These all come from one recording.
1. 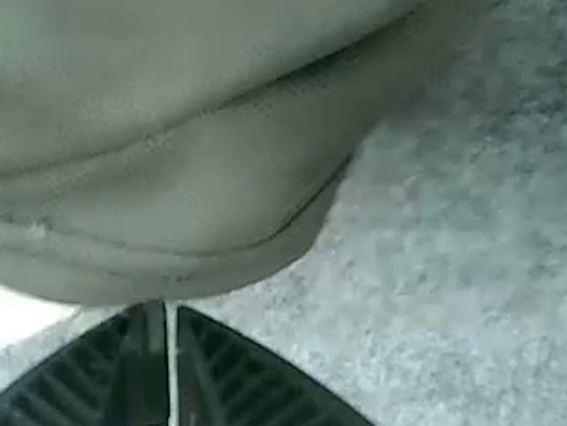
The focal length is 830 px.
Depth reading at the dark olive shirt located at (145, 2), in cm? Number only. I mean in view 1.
14.0
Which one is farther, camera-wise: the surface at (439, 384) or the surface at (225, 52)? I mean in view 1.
surface at (439, 384)
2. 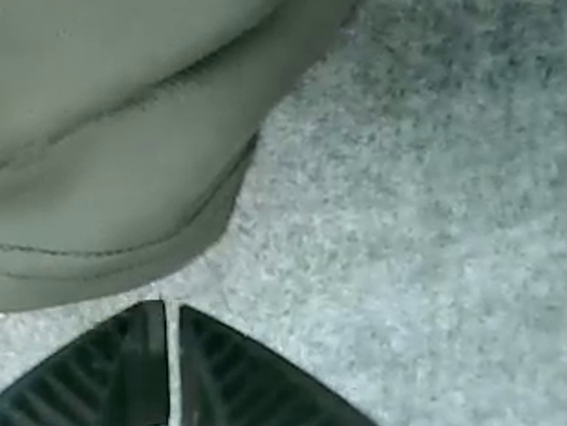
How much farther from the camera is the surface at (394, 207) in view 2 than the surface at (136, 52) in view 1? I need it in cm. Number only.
4.2
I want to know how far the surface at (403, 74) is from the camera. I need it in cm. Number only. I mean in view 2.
17.9
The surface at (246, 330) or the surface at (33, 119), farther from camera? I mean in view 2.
surface at (246, 330)
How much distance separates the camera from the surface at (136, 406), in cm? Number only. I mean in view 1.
12.1
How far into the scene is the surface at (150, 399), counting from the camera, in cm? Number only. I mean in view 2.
12.2
